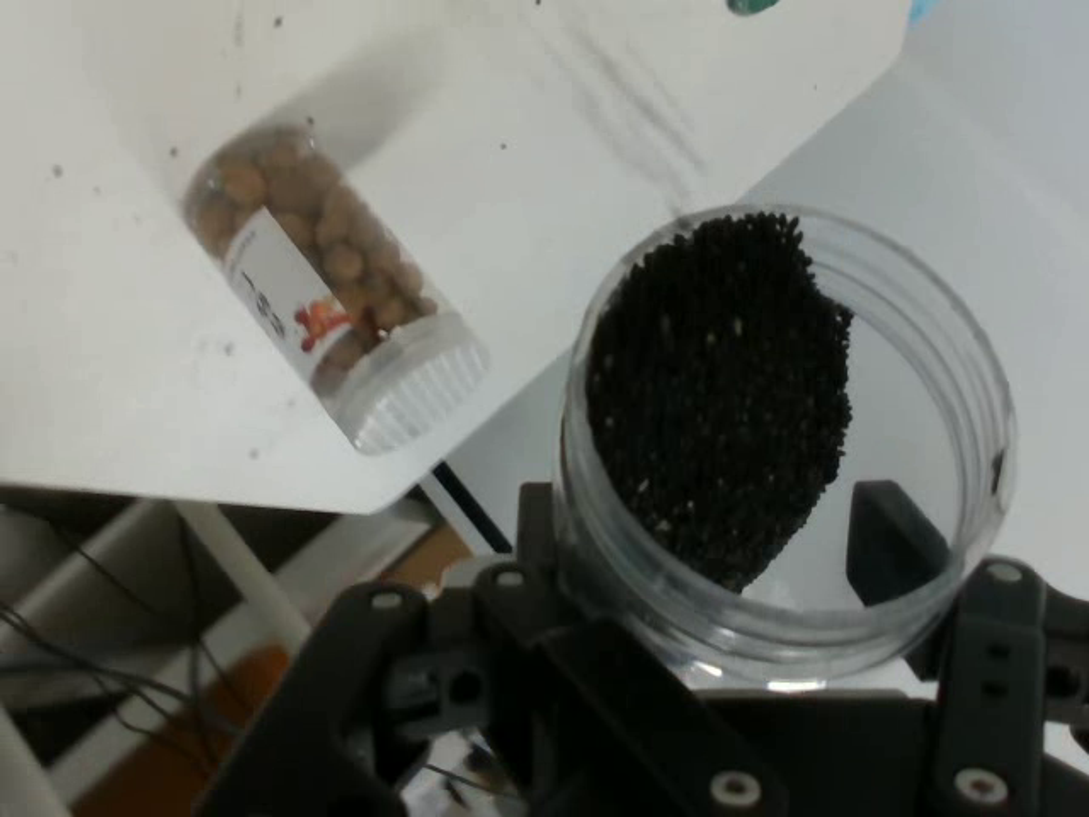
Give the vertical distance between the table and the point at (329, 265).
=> 2.6 inches.
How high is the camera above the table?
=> 9.7 inches.
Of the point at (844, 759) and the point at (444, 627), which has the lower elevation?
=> The point at (444, 627).
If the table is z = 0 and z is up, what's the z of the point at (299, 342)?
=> 3.1 inches.
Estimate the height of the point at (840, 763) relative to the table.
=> 10.5 inches.
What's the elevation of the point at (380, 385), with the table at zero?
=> 4.5 inches.
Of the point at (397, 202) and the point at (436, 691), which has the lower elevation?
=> The point at (397, 202).
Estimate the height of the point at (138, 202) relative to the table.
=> 0.0 inches.
